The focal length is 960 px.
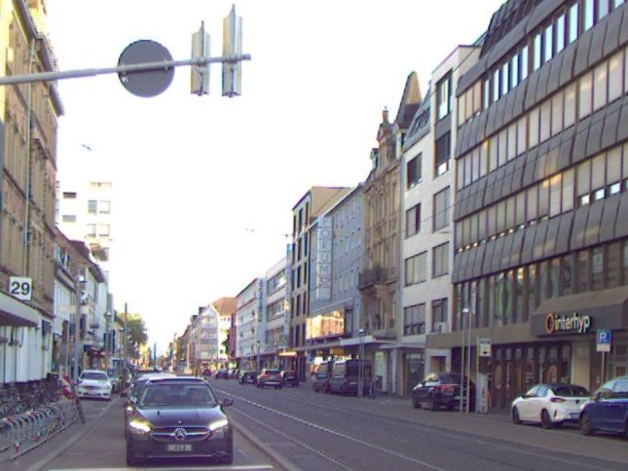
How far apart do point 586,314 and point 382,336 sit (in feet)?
118

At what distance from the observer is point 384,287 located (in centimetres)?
7048

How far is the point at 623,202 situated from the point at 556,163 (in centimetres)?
618

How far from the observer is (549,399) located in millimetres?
31595

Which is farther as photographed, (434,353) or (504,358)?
(434,353)

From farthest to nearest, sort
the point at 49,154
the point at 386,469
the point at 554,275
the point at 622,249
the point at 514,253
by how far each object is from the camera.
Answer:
1. the point at 49,154
2. the point at 514,253
3. the point at 554,275
4. the point at 622,249
5. the point at 386,469

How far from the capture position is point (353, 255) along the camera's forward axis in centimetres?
8103

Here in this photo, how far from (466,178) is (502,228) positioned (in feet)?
19.8

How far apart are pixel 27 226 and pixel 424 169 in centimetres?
2702

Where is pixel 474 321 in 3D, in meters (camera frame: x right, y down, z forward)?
(6.95, 3.69, 42.48)

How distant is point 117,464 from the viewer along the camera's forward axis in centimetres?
1524

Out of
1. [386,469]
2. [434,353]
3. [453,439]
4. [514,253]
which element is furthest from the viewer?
[434,353]

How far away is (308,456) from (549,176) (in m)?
29.4

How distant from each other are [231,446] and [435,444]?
434 cm

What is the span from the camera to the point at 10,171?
41.5 meters

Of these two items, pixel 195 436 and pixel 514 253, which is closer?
pixel 195 436

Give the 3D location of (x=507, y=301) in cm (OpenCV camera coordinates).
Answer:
(913, 310, 4666)

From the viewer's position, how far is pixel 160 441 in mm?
14922

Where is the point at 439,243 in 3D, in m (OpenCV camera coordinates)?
(7.36, 0.59, 58.42)

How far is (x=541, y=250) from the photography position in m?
42.7

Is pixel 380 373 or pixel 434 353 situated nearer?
pixel 434 353

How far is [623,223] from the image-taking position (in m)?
35.6

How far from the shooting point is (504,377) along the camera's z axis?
4640cm
